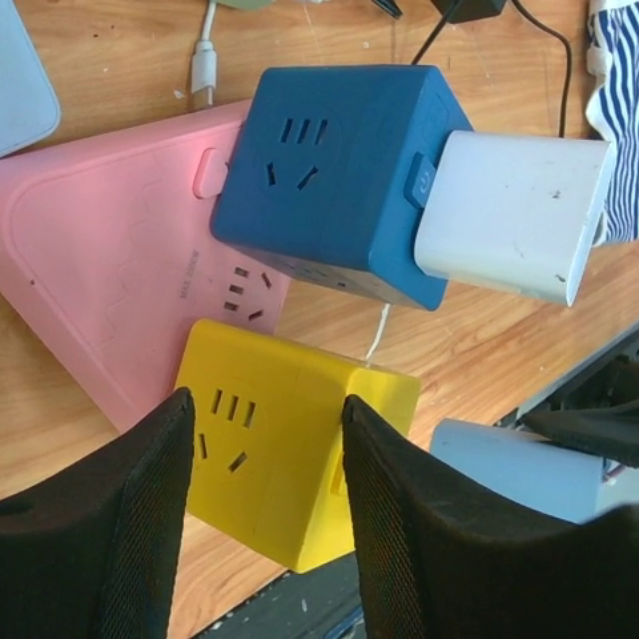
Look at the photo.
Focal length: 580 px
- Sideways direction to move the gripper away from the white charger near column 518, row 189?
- Left
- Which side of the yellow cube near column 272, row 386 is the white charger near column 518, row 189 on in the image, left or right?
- Right
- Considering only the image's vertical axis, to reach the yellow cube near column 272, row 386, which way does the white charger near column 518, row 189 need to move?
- Down
